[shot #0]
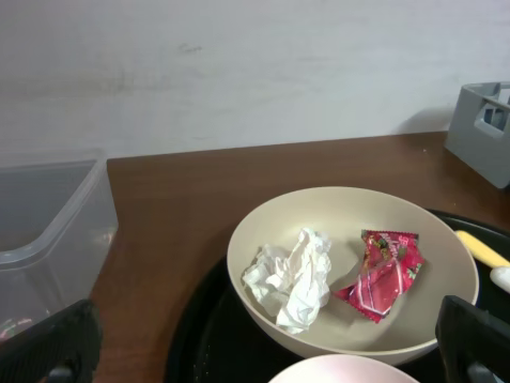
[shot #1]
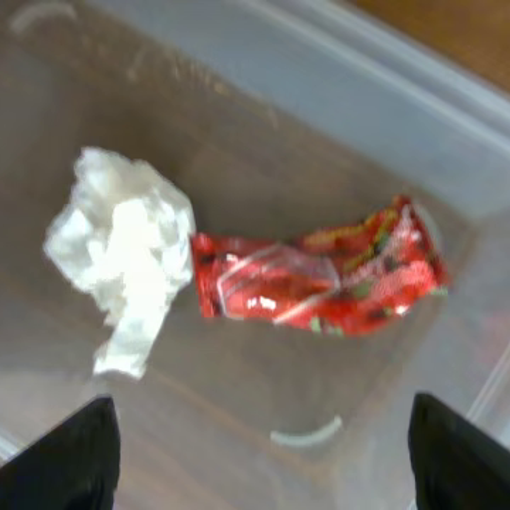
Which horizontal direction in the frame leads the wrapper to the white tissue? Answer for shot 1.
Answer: left
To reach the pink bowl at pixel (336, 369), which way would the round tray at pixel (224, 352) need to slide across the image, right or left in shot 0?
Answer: right
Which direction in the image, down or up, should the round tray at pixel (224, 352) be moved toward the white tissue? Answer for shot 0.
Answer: up
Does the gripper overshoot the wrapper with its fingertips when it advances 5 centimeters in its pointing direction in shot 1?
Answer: no
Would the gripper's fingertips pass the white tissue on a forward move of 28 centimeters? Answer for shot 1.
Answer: yes
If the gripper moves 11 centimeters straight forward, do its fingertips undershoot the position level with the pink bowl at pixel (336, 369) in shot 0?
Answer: no
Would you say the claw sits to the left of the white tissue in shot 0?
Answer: yes
